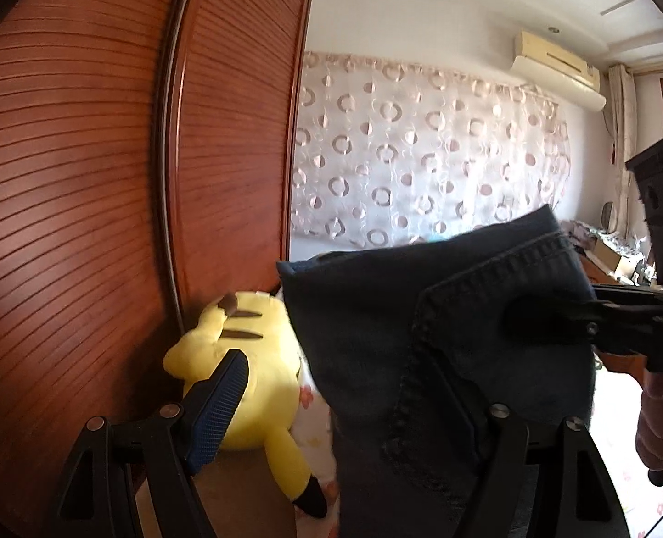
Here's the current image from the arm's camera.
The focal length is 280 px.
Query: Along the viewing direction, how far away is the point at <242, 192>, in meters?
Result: About 0.825m.
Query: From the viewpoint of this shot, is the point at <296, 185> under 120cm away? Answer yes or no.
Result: no
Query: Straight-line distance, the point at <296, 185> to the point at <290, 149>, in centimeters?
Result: That's roughly 104.2cm.
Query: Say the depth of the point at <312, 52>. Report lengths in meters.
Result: The depth is 1.716m.
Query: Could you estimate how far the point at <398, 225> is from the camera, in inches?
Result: Roughly 82.8in.
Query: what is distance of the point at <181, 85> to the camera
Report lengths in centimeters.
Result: The point at <181, 85> sits about 44.3cm away.
